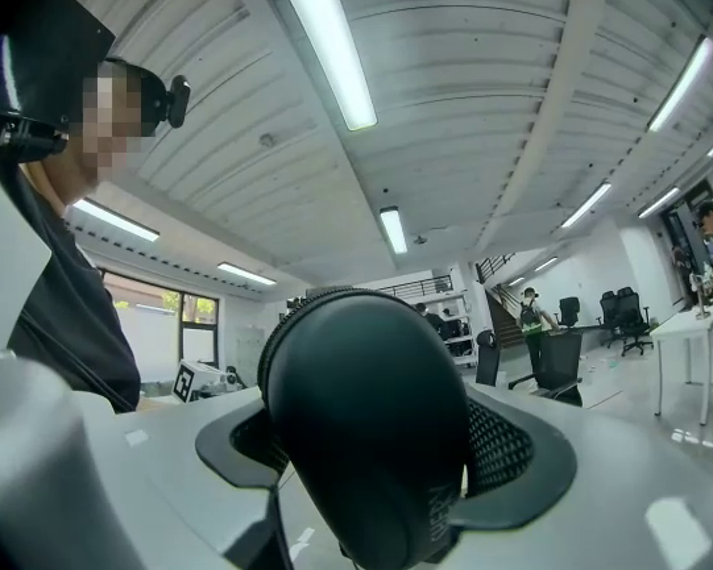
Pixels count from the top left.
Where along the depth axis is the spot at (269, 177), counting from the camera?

About 1.81 m.

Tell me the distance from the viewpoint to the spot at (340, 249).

About 3.57 m.

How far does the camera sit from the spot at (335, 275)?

About 4.83 m.

